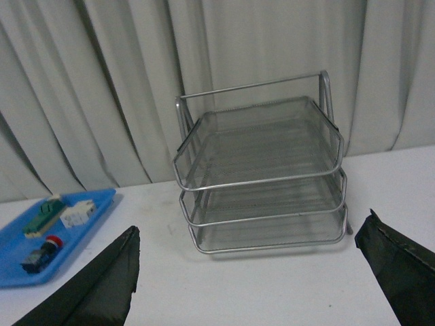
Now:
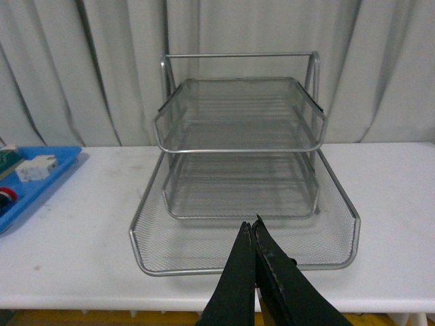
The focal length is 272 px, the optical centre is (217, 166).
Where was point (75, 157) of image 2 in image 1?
[110, 199]
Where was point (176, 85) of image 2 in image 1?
[194, 122]
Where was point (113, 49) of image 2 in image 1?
[133, 96]
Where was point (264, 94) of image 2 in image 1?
[282, 116]
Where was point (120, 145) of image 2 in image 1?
[150, 182]
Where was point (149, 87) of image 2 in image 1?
[170, 125]
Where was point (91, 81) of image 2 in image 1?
[118, 127]
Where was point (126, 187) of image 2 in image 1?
[157, 223]
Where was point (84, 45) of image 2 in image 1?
[108, 97]
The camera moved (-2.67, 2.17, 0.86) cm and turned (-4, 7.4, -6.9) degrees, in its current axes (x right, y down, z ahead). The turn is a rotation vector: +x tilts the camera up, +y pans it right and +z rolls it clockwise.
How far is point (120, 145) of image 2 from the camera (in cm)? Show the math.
Match in image 1: (150, 182)
Lens distortion: small
Corrected for the turn = (150, 182) rotated by (4, -7.4, 6.9) degrees = (111, 153)
Disparity in x = 111 − 120 = -9 px, too small to triangulate
Depth ≈ 74.0 cm
